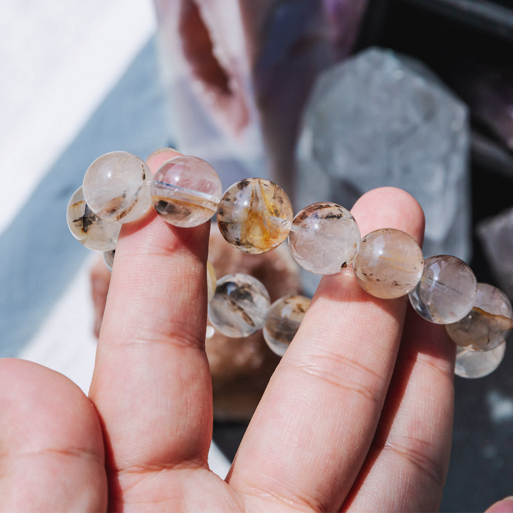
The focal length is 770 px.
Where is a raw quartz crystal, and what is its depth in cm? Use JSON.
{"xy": [388, 142], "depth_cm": 22.2}
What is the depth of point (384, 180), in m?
0.22
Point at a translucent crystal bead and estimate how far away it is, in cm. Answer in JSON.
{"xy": [255, 215], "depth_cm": 12.9}
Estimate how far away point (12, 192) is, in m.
0.22
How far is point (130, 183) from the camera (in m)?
0.13
